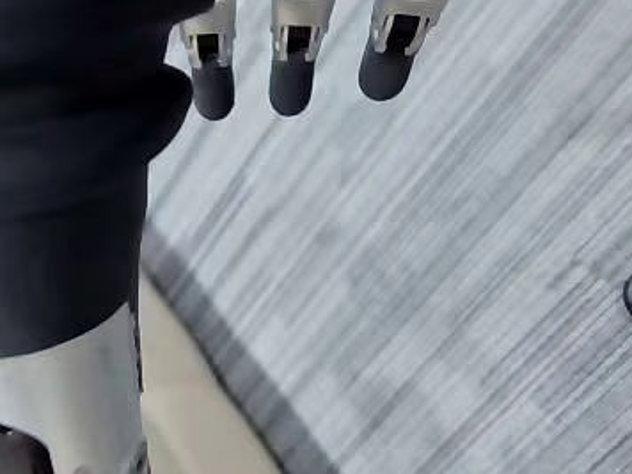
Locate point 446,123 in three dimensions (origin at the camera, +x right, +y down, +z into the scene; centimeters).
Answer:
(15.3, -13.7, 67.9)

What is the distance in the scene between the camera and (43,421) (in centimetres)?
6.5

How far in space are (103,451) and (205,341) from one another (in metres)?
0.760

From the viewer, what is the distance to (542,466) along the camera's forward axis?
577 millimetres

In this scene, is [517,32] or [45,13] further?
[517,32]

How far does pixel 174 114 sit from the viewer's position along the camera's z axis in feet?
0.201

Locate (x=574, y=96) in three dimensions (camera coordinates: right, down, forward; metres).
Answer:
(0.263, -0.147, 0.612)

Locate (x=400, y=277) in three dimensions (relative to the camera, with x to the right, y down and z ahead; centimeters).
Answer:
(9.8, 4.8, 67.8)

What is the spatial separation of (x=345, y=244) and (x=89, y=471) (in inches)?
25.76

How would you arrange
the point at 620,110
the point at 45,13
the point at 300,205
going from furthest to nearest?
the point at 300,205, the point at 620,110, the point at 45,13

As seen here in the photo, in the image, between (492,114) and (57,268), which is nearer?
(57,268)

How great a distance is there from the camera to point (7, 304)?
0.184 feet

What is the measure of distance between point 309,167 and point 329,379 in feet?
0.947

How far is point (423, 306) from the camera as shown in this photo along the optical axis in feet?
2.160

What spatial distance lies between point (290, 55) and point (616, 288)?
1.639ft

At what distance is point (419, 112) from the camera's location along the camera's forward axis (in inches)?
27.60

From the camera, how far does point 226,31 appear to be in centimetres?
15.2

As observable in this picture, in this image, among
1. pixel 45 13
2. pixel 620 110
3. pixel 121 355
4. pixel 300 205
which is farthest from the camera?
pixel 300 205

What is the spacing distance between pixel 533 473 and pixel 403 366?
0.508ft

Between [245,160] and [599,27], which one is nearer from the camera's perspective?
[599,27]

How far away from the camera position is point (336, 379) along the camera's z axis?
2.279 ft

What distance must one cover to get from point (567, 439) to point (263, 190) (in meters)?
0.470

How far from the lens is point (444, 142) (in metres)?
0.677
